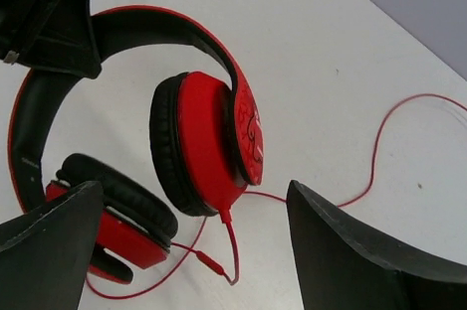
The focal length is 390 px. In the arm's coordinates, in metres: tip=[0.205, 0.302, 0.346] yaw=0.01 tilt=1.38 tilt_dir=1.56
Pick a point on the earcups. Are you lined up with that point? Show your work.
Earcups: at (210, 141)
Where the gripper would land if it went straight down: (173, 299)
Offset right in the image ≈ 0.011 m
Offset up in the image ≈ 0.050 m
Image right, in the arm's axes = (cos(yaw), sin(yaw)) = (cos(0.01), sin(0.01)) = (1.000, 0.010)
Image up, in the arm's axes = (-sin(yaw), cos(yaw)) = (-0.010, 1.000)
Move = offset right * image right + offset up * image up = 0.011 * (1.000, 0.010) + 0.050 * (-0.010, 1.000) = (0.010, 0.050) m
New position = tip + move = (0.205, 0.302) + (0.010, 0.050) = (0.215, 0.352) m
Length of the move = sqrt(0.010^2 + 0.050^2) = 0.051 m
Lined up (within 0.02 m)? 0.051 >= 0.02, so no
